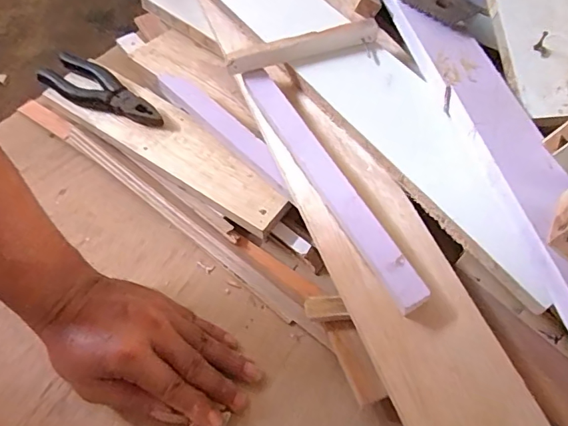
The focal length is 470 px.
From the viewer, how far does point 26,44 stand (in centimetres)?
180.1

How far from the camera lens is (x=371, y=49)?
0.430m

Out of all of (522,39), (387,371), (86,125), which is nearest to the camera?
(387,371)

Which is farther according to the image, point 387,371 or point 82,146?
point 82,146

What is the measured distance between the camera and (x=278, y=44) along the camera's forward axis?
426 mm

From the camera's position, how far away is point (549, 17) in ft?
1.321

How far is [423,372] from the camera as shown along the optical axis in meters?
0.312

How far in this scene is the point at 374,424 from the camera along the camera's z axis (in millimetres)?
362

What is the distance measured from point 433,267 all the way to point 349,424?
0.459 feet

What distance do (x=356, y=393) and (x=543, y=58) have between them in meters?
0.324

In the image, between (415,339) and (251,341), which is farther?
(251,341)

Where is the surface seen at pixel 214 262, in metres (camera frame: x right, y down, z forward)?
(-0.065, 0.046, 0.438)

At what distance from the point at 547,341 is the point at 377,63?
0.886ft

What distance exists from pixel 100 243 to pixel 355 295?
0.256m

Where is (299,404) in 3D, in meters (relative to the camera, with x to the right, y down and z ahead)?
(0.013, 0.154, 0.374)

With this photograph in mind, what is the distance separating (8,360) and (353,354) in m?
0.283

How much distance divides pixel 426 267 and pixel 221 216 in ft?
0.645

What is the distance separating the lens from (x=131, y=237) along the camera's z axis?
0.454 meters

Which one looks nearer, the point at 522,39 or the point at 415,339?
the point at 415,339

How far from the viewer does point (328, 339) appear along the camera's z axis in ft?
1.290

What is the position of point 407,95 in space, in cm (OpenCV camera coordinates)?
(10.8, -10.3, 40.3)

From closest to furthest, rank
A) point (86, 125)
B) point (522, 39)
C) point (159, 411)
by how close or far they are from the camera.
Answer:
point (159, 411)
point (522, 39)
point (86, 125)

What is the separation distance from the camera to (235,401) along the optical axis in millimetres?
366
